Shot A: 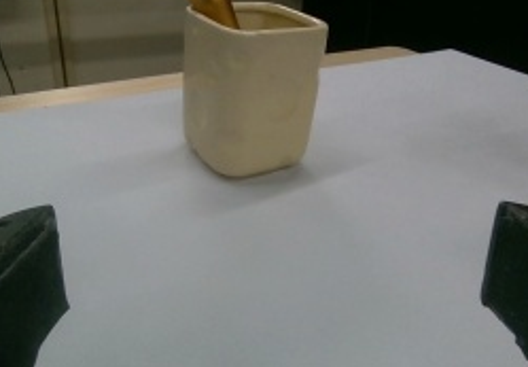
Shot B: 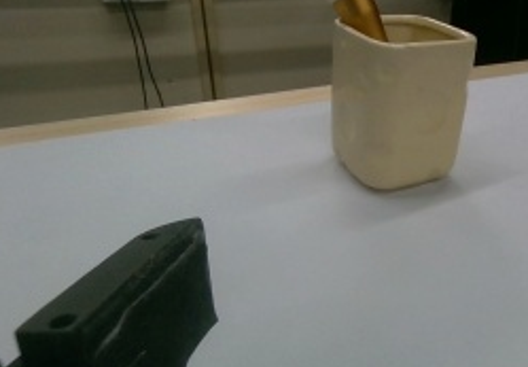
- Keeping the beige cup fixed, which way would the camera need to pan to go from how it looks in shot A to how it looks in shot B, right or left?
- left
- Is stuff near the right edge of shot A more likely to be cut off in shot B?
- yes
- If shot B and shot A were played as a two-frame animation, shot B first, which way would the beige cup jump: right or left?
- left
